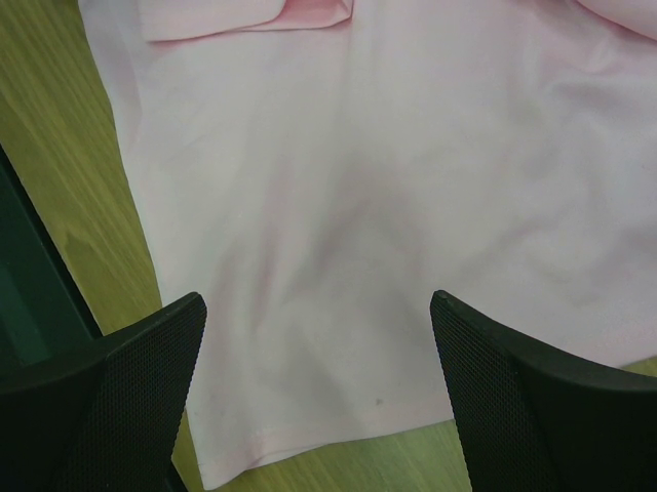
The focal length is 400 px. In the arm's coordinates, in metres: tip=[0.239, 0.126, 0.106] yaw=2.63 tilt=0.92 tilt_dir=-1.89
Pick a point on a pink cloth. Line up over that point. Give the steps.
Pink cloth: at (167, 19)
Spot straight below the gripper: (359, 285)
Offset right in the image ≈ -0.128 m
Offset up in the image ≈ 0.179 m
Image right, in the arm's axes = (cos(yaw), sin(yaw)) = (cos(2.63), sin(2.63)) = (-0.872, 0.490)
Image up, in the arm's axes = (-sin(yaw), cos(yaw)) = (-0.490, -0.872)
Move = offset right × image right + offset up × image up = -0.128 × (-0.872, 0.490) + 0.179 × (-0.490, -0.872) = (0.024, -0.219) m
Target = tip + move = (0.239, 0.126) + (0.024, -0.219) = (0.263, -0.093) m
Distance to move = √(0.024² + (-0.219)²) = 0.220 m
Lined up before moving (within 0.02 m)? 0.220 ≥ 0.02, so no
